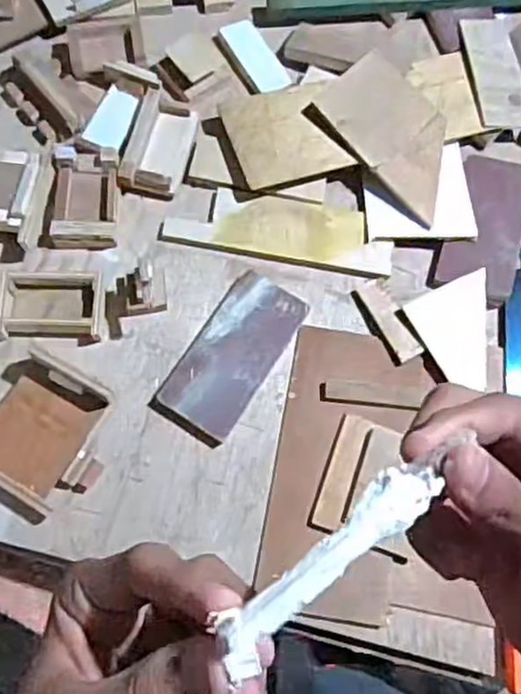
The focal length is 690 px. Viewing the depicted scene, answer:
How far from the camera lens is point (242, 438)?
0.783 metres

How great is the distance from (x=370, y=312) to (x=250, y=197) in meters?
0.210

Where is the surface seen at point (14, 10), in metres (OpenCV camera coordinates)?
(-0.330, -0.452, 0.905)

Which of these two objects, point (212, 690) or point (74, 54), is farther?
point (74, 54)

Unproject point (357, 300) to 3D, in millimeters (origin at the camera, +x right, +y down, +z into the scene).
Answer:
(119, -58, 838)

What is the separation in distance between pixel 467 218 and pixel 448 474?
0.690 m

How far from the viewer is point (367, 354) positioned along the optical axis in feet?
2.661

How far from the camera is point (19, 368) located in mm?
770

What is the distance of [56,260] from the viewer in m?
0.849

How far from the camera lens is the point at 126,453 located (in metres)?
0.770

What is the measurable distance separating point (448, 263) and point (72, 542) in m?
0.552

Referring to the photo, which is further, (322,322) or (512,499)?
(322,322)

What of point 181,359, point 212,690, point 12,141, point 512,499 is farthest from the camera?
point 12,141

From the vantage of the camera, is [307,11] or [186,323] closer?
[186,323]

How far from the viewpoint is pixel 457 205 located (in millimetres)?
861

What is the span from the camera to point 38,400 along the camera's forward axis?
756 mm

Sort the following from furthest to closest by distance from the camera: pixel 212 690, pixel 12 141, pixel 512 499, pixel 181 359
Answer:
pixel 12 141, pixel 181 359, pixel 512 499, pixel 212 690

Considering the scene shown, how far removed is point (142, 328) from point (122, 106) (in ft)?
0.970

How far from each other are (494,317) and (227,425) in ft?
1.152

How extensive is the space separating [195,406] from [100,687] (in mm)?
577

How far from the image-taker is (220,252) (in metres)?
0.850

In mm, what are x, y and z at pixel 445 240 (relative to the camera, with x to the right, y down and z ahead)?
(230, -134, 850)

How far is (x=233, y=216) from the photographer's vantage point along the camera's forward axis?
860 mm
